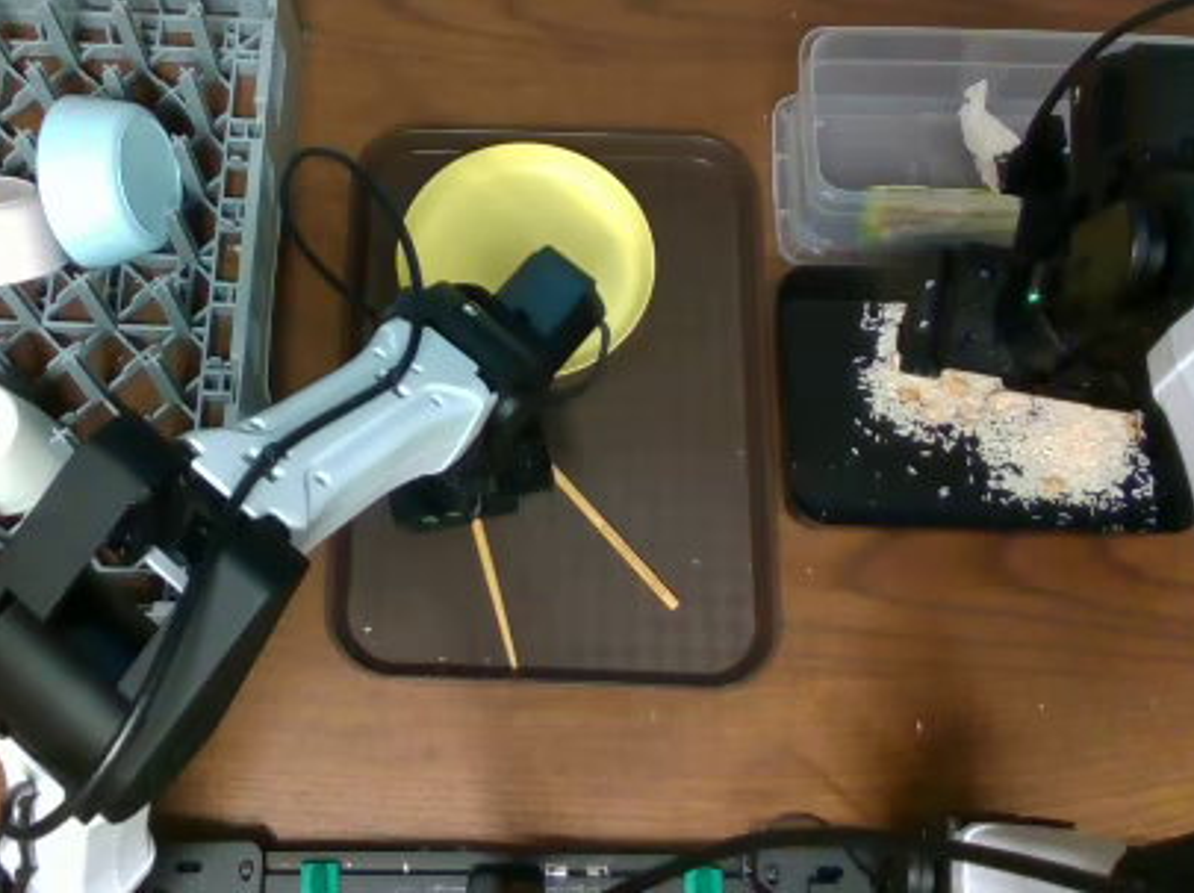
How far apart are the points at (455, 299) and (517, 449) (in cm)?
18.2
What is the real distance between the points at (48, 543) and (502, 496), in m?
0.374
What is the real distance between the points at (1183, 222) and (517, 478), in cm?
40.8
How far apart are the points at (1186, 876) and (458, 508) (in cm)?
44.0
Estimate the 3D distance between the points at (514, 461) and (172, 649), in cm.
37.9
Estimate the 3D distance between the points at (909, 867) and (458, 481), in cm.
31.2
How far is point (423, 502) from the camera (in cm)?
80.8
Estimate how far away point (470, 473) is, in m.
0.766
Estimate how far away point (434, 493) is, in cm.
81.0
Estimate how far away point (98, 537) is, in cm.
47.4
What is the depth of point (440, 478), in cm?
77.6
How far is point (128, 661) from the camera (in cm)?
48.3
